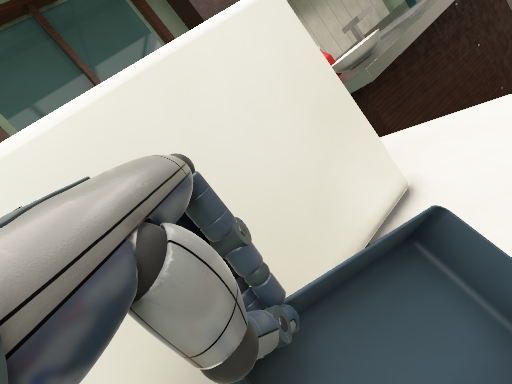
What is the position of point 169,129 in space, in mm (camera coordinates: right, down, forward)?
(-105, -76, 352)

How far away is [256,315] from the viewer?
0.118 meters

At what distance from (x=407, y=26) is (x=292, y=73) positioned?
4.658ft

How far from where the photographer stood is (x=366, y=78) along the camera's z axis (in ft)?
4.109

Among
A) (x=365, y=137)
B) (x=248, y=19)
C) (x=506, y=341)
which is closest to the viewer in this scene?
(x=506, y=341)

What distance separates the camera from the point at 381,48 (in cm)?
145.4

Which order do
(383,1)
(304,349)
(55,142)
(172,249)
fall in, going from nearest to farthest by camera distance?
(172,249), (304,349), (55,142), (383,1)

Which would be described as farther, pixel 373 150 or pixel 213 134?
pixel 373 150

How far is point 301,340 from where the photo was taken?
189 millimetres

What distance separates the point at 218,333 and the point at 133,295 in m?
0.030

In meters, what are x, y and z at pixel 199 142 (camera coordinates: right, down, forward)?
(-0.071, -0.062, 0.366)

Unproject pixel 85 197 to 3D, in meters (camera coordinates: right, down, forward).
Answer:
(-0.043, 0.001, 0.074)

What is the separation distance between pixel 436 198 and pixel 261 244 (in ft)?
0.961

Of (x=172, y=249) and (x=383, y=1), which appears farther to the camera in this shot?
(x=383, y=1)

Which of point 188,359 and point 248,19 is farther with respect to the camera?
point 248,19

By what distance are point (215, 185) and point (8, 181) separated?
208mm

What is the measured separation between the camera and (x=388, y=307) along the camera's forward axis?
22.0 cm

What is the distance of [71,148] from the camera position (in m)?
0.308

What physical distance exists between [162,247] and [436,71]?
6.489 feet

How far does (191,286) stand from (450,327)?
0.229m

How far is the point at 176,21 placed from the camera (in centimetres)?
227.0

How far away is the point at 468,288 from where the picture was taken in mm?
248

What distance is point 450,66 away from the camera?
1680 mm
